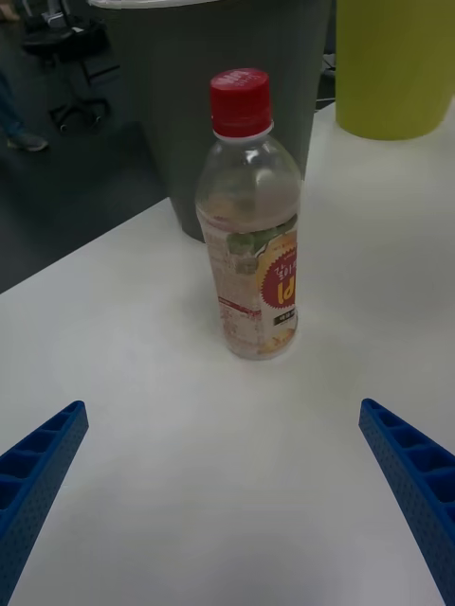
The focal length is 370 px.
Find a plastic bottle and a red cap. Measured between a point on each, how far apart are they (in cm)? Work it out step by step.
Plastic bottle: at (248, 199), depth ~ 20.7 cm
Red cap: at (242, 101), depth ~ 17.9 cm
Offset across the image ~ 4.0 cm
Depth offset = 20.7 - 17.9 = 2.8 cm
Total distance = sqrt(offset across the image**2 + depth offset**2) = sqrt(4.0**2 + 2.8**2) = 4.9 cm
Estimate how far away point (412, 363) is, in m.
0.300
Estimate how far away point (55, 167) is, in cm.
232.8
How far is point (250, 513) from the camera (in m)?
0.246
